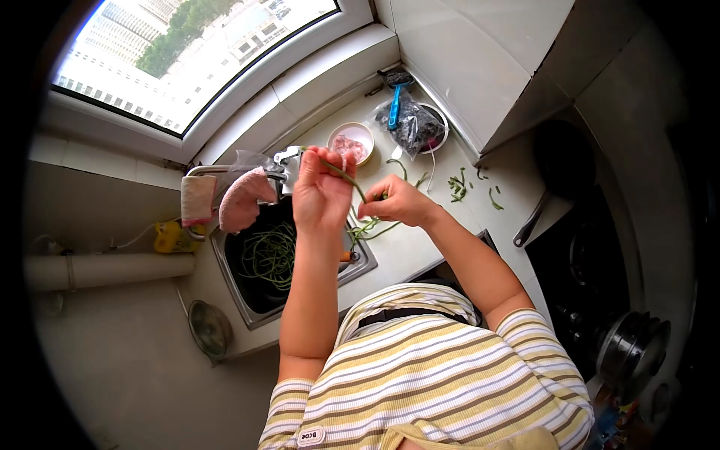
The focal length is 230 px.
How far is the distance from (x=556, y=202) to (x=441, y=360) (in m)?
0.65

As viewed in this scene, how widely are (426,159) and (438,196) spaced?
0.11 m

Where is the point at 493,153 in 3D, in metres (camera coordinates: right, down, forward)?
(0.372, -0.230, 0.601)

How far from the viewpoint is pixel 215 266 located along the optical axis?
79.2 cm

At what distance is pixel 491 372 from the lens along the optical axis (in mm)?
176

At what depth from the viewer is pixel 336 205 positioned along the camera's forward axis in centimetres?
29.7

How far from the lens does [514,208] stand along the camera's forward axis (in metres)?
0.58

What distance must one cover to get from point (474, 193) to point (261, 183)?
1.884 ft

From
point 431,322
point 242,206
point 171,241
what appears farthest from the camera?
point 171,241

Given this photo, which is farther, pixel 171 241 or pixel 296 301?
pixel 171 241

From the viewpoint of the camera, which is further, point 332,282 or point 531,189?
point 531,189

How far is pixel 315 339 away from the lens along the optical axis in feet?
0.99

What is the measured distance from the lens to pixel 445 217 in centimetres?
34.2

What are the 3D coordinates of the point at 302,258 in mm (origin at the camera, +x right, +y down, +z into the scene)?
(-91, 38, 296)

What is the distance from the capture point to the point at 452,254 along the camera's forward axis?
1.156 ft

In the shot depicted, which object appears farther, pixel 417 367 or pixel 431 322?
pixel 431 322

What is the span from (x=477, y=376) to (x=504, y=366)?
3.1 centimetres

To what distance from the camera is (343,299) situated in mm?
654

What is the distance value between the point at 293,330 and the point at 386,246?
404mm

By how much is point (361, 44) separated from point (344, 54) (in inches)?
2.39

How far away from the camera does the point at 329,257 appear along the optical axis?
0.30m

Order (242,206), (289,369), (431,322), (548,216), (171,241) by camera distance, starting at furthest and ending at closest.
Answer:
(171,241)
(548,216)
(242,206)
(289,369)
(431,322)

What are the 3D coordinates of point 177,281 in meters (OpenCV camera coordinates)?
(-0.960, 0.260, 0.819)
